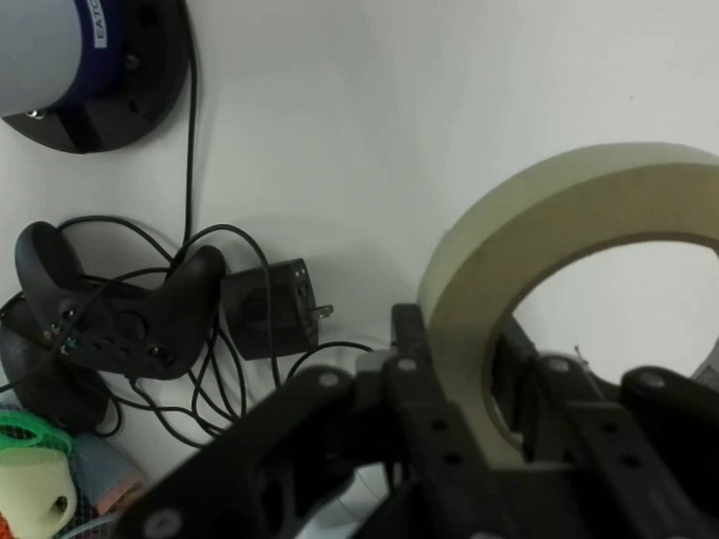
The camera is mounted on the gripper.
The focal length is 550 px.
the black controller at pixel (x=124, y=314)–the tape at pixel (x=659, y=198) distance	33.8cm
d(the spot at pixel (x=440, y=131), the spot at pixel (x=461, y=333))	22.3cm
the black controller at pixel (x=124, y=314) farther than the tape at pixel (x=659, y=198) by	24.5cm
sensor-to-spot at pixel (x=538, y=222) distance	13.0cm
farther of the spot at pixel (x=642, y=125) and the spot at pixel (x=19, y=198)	the spot at pixel (x=19, y=198)
